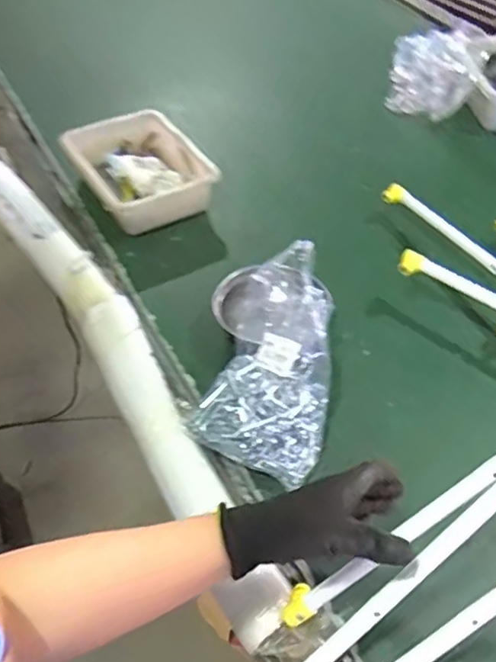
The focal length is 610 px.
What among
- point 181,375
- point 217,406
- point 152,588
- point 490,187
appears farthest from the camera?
point 490,187

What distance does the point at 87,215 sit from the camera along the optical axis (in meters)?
1.035

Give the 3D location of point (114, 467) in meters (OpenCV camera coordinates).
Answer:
(-0.358, 0.369, 1.625)

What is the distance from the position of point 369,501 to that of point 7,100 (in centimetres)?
104.2

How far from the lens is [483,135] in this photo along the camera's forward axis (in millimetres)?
1183

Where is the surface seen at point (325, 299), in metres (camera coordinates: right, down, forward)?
(0.093, -0.037, 0.723)

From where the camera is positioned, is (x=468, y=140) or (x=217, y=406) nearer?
(x=217, y=406)

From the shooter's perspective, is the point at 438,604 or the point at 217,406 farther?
the point at 217,406

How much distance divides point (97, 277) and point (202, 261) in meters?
0.168

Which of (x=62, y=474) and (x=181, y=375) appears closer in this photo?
(x=181, y=375)

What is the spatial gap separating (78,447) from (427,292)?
1145mm

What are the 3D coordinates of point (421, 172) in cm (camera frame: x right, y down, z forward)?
(29.8, -27.0, 104.4)

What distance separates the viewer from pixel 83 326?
84.2 cm

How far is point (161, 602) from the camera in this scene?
42.4 cm

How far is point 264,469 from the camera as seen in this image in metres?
0.665

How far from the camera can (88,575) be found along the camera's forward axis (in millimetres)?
395

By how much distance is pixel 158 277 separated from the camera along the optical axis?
95.9 cm

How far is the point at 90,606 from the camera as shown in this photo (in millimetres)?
392

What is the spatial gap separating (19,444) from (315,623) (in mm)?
1357

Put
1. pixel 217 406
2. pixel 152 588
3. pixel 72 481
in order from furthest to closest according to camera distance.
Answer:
pixel 72 481 → pixel 217 406 → pixel 152 588

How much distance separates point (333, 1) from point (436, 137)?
98.0 cm

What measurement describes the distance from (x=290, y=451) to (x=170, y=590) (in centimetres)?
26.6

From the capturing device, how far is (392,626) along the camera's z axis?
1.910ft
